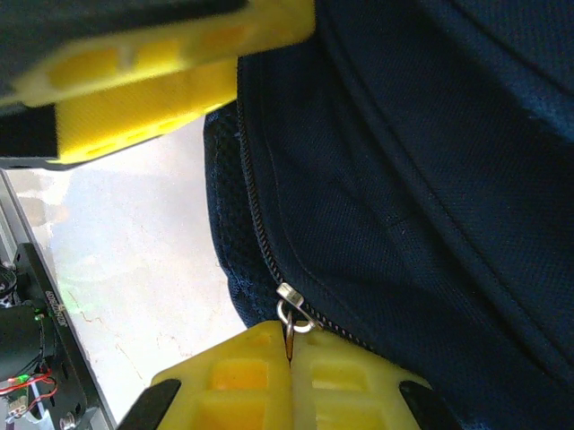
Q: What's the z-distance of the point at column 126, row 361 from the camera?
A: 26.4 centimetres.
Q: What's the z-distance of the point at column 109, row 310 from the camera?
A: 27.8 centimetres.
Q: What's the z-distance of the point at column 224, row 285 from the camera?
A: 20.0 centimetres.
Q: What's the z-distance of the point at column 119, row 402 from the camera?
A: 26.8 centimetres.
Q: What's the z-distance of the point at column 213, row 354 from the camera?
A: 7.3 centimetres.
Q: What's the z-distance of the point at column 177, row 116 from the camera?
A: 10.6 centimetres.
